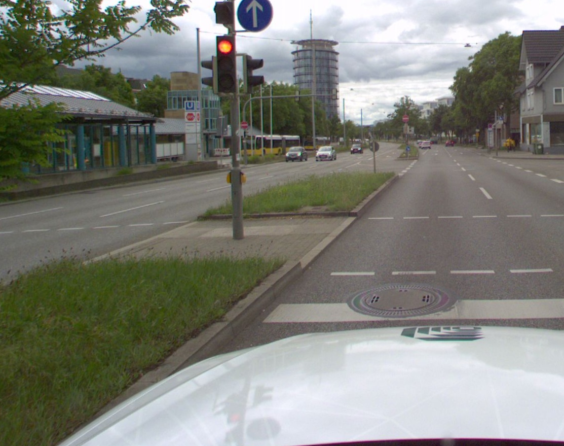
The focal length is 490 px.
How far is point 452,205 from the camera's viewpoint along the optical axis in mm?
10859

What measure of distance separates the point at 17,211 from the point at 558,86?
37871 mm

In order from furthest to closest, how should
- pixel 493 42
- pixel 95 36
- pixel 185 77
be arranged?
pixel 185 77 > pixel 493 42 > pixel 95 36

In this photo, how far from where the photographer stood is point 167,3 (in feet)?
12.9

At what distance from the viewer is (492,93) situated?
5217 centimetres

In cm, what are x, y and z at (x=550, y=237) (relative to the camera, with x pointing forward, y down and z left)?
(693, 31, -408)

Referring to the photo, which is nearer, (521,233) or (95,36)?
(95,36)

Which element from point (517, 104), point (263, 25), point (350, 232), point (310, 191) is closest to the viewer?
point (263, 25)

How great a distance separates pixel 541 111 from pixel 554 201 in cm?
3345

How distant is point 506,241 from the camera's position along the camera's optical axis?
6968 millimetres

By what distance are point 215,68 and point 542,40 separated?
43.5 m

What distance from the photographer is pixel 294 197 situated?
1168 centimetres

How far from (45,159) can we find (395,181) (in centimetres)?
1453

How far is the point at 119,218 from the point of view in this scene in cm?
1292

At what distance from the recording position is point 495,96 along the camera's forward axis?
51958 mm

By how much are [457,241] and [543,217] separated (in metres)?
2.77

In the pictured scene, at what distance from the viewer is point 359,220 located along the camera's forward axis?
383 inches

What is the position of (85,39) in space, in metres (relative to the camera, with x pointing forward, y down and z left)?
(3.85, -1.29, 1.31)

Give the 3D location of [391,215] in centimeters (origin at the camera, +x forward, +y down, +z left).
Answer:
(1010, -10, -225)

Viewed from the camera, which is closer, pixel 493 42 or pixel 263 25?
pixel 263 25

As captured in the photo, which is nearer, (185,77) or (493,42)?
(493,42)

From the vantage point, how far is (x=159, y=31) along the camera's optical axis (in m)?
4.10

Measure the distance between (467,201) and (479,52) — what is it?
53.3 meters
